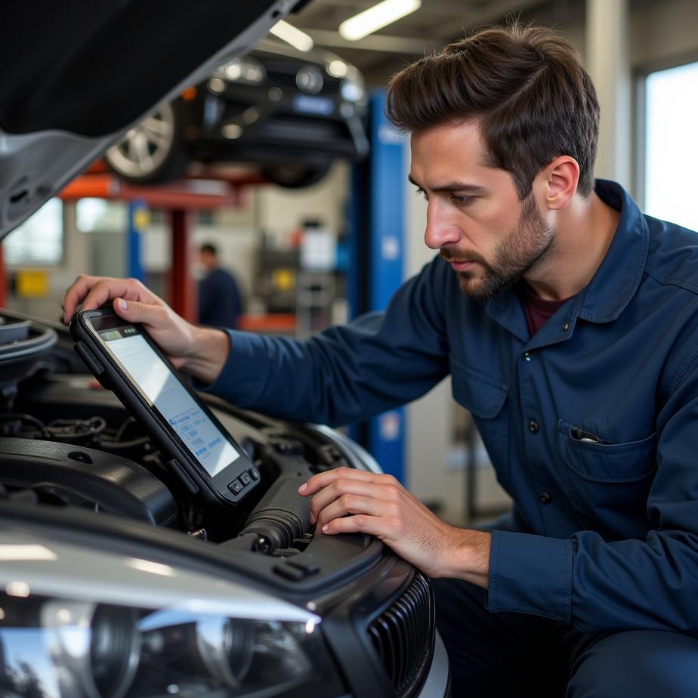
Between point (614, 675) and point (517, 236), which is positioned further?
point (517, 236)

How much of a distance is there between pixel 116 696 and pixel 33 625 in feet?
0.29

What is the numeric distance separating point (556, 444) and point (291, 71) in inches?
109

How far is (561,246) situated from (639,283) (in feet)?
0.44

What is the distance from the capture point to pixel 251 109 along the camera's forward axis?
348 centimetres

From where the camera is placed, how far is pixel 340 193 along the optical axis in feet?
43.4

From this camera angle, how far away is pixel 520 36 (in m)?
1.32

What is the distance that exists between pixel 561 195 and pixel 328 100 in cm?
257

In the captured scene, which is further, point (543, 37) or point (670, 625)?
point (543, 37)

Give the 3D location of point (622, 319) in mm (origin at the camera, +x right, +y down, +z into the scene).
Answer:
(403, -44, 1251)

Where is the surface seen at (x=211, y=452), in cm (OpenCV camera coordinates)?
(-19, 14, 119)

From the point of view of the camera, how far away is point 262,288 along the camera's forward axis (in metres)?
11.0

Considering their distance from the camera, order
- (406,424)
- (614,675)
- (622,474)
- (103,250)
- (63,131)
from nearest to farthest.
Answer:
(614,675) < (622,474) < (63,131) < (406,424) < (103,250)

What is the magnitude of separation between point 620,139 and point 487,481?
244 centimetres

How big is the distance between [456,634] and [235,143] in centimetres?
253

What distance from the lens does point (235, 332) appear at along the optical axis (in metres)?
1.54

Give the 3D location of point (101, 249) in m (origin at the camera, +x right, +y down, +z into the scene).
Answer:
(-1.87, -0.75, 6.46)

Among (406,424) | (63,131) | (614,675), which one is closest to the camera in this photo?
(614,675)

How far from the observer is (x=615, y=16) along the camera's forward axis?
5581mm

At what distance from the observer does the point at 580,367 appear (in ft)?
4.13

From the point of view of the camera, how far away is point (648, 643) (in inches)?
40.3

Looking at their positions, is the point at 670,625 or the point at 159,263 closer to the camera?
the point at 670,625

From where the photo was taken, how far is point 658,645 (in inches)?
40.1
